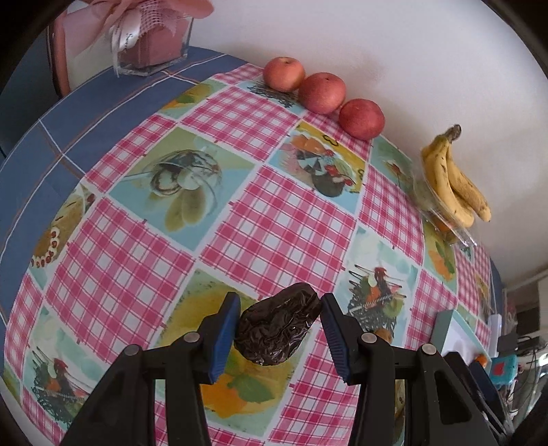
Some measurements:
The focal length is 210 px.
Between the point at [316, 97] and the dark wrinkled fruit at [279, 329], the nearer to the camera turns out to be the dark wrinkled fruit at [279, 329].
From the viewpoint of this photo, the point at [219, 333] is 0.077 m away.
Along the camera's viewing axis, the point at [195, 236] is 0.169 m out.
